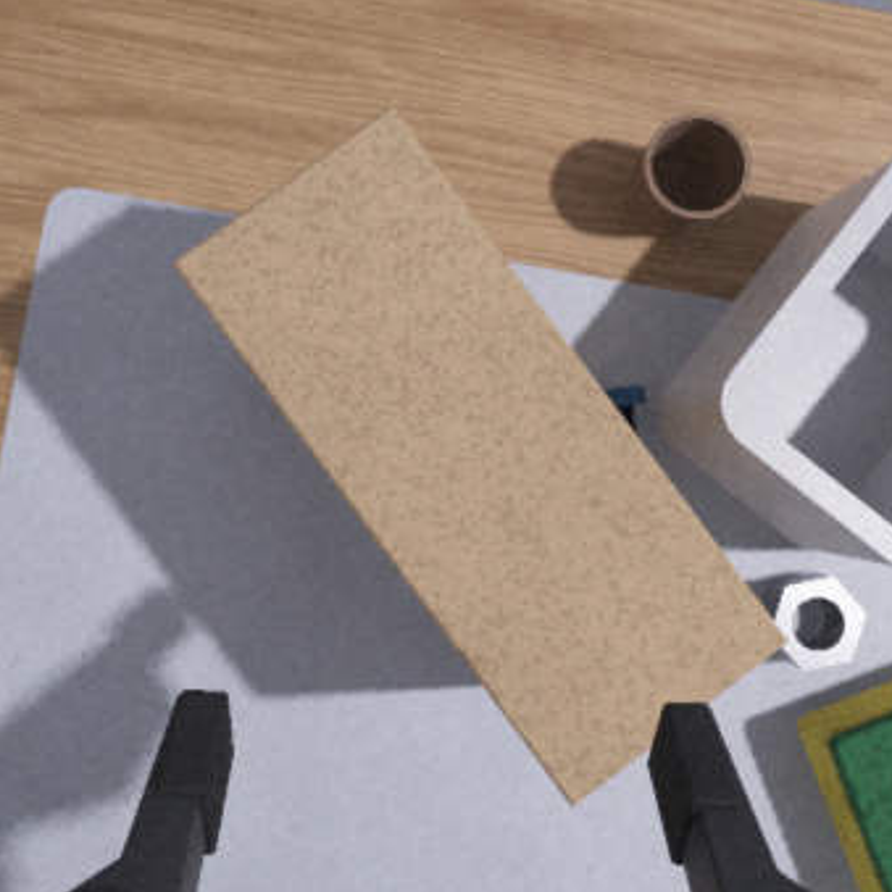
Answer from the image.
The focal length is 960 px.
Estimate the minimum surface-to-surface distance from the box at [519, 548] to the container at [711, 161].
approx. 0.06 m
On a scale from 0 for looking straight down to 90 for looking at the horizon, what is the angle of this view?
approx. 4°
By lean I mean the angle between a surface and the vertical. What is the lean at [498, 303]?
approx. 90°
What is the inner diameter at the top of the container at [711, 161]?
approx. 0.03 m
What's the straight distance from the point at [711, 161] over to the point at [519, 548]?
approx. 0.16 m
